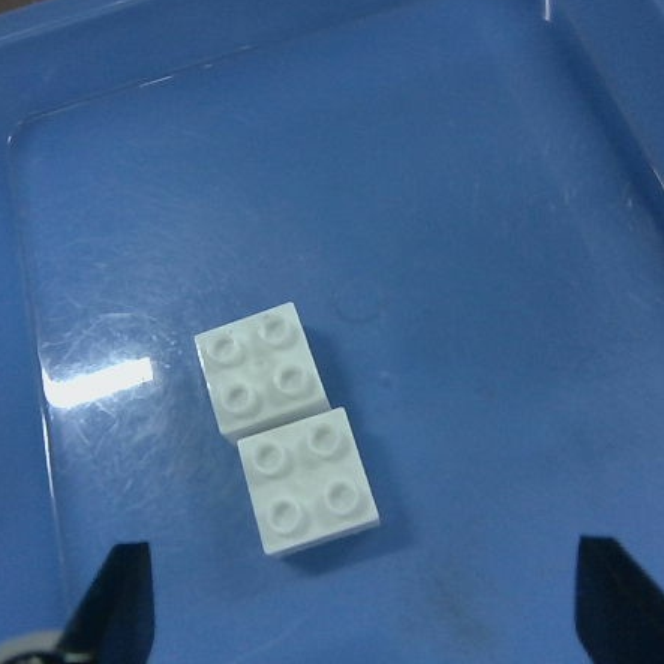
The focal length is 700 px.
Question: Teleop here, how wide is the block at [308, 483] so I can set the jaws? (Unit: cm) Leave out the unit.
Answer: 3.1

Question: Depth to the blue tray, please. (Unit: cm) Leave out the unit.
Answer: 24.1

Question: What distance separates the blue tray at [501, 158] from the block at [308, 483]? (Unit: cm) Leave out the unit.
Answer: 13.0

